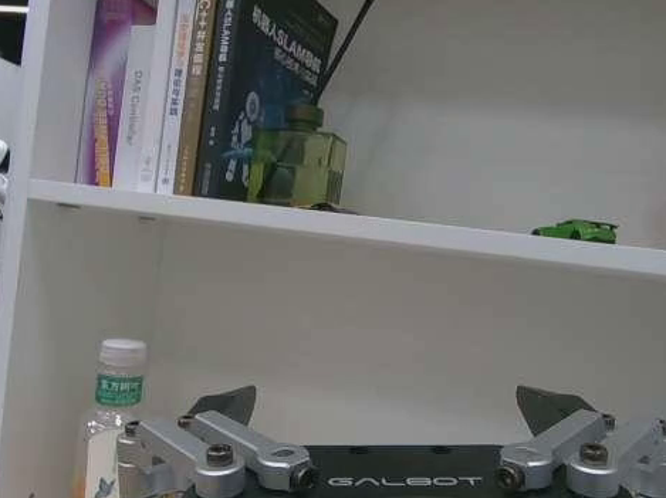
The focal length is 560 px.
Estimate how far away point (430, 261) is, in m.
0.67
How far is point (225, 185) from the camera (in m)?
0.55
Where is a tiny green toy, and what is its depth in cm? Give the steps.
Position in the image: (572, 227)
Edges: (545, 226), (617, 234)
Size in the image = sqrt((617 - 545)**2 + (234 - 226)**2) = 72 px
Actual size ~ 6.4 cm
Distance = focal length * actual size / size in the image = 560 * 6.4 / 72 = 49.8 cm
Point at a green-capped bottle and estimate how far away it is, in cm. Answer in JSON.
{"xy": [102, 466], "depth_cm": 50.2}
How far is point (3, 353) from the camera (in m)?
0.52
